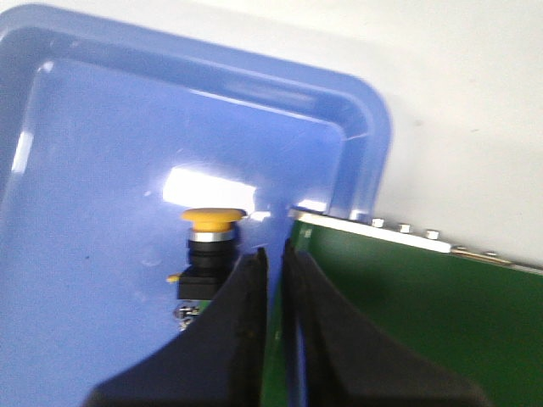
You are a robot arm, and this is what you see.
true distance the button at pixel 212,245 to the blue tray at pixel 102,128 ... 114 millimeters
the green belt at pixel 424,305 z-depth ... 208 millimeters
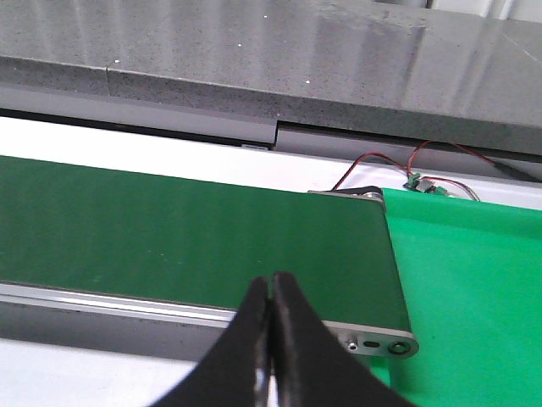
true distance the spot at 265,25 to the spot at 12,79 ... 425 millimeters
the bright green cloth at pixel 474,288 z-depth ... 422 millimeters
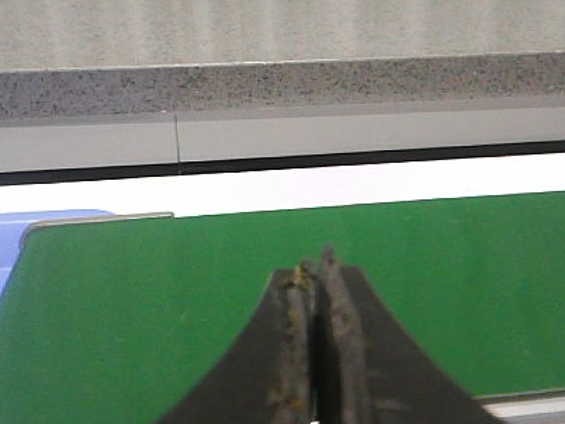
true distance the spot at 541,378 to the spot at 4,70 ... 433 millimeters
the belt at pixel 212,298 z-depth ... 320 millimeters
